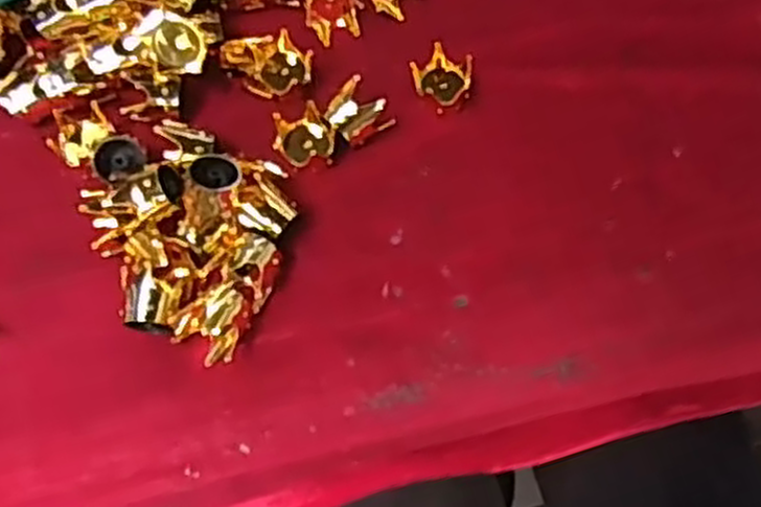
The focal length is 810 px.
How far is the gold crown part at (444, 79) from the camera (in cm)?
39.0
